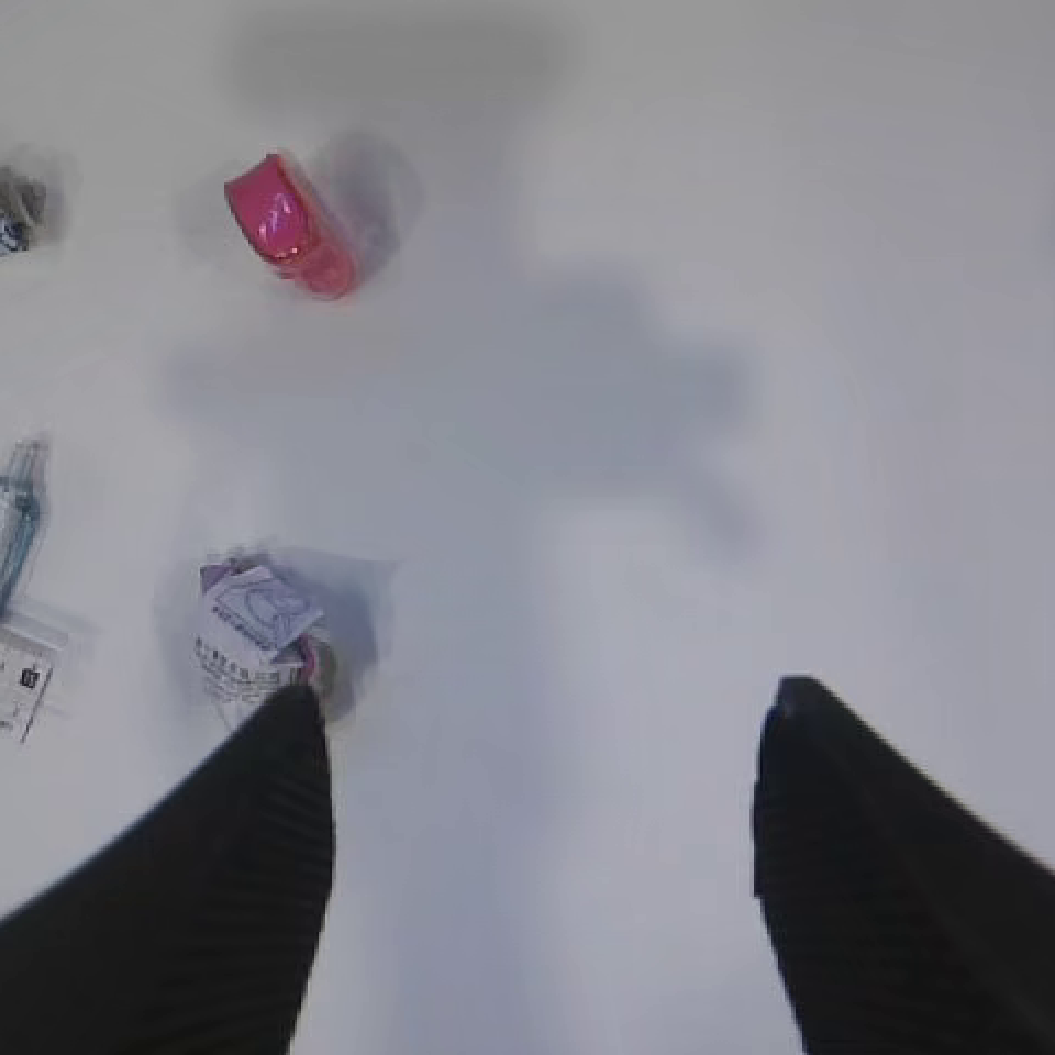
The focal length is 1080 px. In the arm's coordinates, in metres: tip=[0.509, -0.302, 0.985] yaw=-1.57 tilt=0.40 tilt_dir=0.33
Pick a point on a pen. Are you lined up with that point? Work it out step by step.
Pen: at (5, 528)
Spot straight below the gripper: (612, 537)
Gap right in the image: about -0.182 m
Gap up in the image: about 0.002 m
Image right, in the arm's axes = (cos(yaw), sin(yaw)) = (cos(-1.57), sin(-1.57)) = (0.001, -1.000)
Image up, in the arm's axes = (-sin(yaw), cos(yaw)) = (1.000, 0.001)
Move = gap right * image right + gap up * image up = -0.182 * (0.001, -1.000) + 0.002 * (1.000, 0.001) = (0.002, 0.182) m
Target = tip + move = (0.509, -0.302) + (0.002, 0.182) = (0.511, -0.120) m
Distance to move = sqrt(0.002^2 + 0.182^2) = 0.182 m
Lined up (within 0.02 m)? 0.182 >= 0.02, so no
